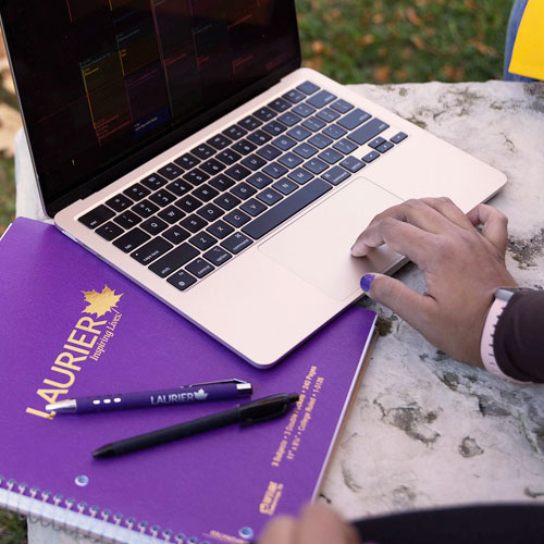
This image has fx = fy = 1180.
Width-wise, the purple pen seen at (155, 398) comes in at 0.9 cm.
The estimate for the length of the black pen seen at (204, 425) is 14.5 cm.
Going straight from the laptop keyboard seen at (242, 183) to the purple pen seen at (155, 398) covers 22.3 cm.
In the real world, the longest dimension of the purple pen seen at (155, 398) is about 14.2 cm.
